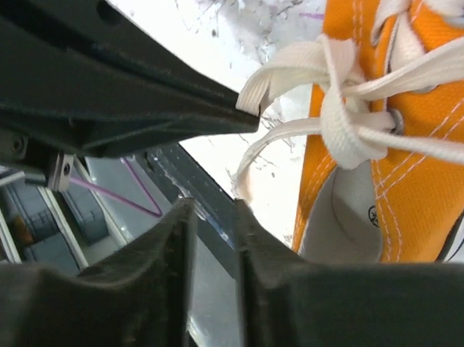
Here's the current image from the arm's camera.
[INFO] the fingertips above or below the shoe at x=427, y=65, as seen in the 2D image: below
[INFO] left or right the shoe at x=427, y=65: right
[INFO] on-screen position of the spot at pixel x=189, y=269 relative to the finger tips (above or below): below
